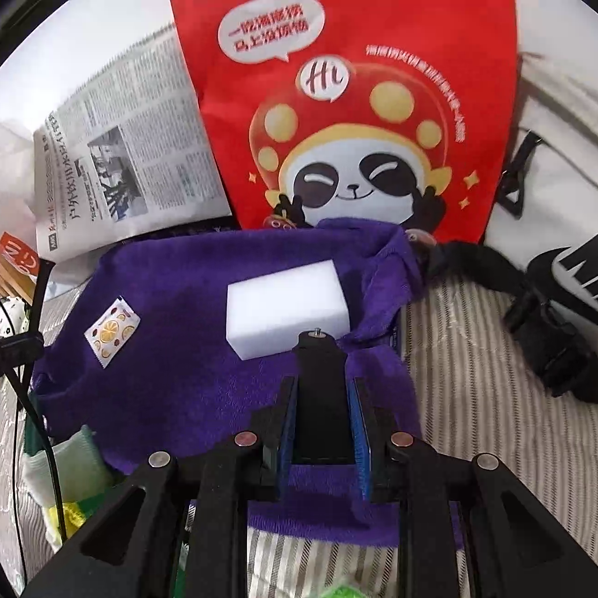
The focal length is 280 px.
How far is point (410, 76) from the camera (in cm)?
12.4
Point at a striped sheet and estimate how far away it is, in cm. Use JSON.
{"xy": [525, 460], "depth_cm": 13.1}
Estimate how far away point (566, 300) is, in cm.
14.5
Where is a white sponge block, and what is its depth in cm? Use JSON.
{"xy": [287, 306], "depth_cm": 18.2}
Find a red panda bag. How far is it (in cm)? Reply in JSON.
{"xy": [354, 115], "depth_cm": 15.4}
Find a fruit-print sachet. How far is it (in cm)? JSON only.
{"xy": [112, 331], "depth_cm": 22.8}
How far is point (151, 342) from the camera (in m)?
0.218
